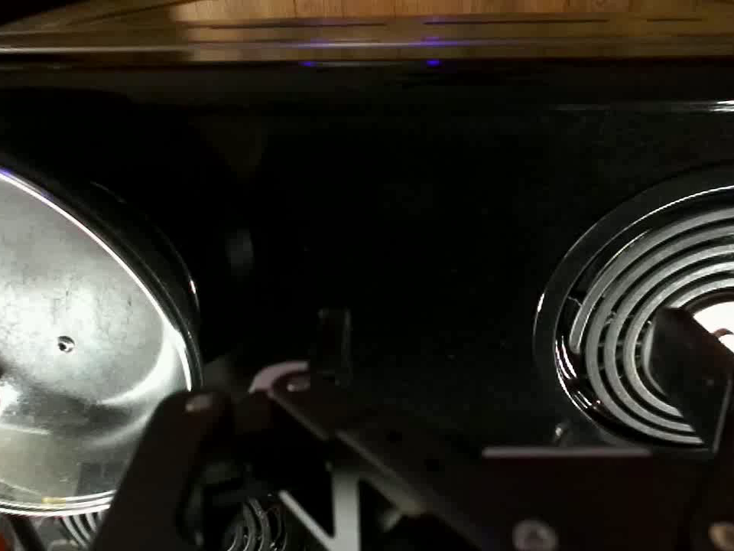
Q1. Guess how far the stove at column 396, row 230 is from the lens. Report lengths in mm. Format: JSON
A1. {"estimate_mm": 349}

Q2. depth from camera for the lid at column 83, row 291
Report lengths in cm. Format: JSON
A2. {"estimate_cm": 38.1}

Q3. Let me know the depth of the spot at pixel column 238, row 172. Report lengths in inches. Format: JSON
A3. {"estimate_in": 13.6}

